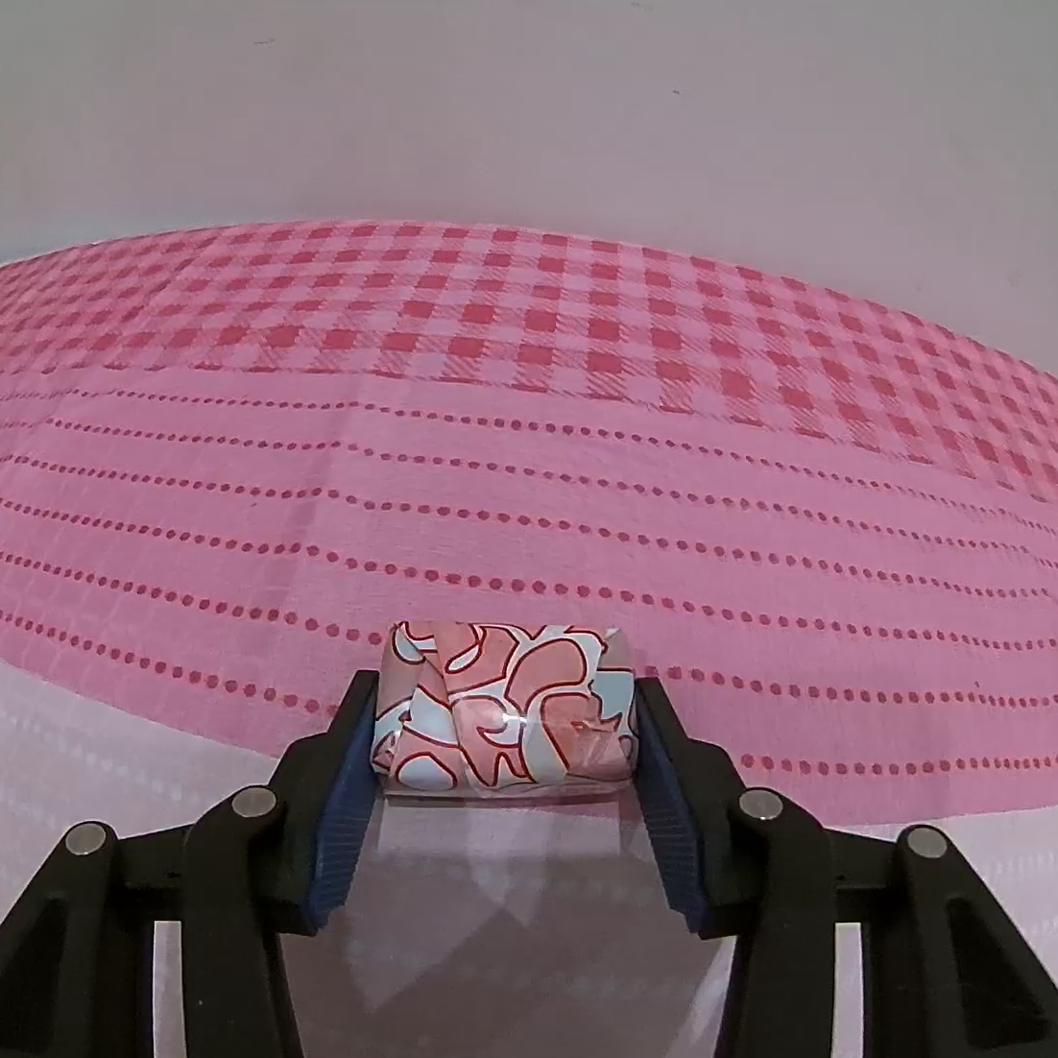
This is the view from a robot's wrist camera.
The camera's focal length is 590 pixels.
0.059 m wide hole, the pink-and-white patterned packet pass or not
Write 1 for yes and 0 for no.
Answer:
1
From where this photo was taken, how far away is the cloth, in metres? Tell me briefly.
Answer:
The depth of the cloth is 0.174 m.
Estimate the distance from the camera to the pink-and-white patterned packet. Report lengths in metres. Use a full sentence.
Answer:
The distance between the lens and the pink-and-white patterned packet is 0.102 m.
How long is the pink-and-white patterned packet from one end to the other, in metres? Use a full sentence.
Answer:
At full length, the pink-and-white patterned packet measures close to 0.047 m.
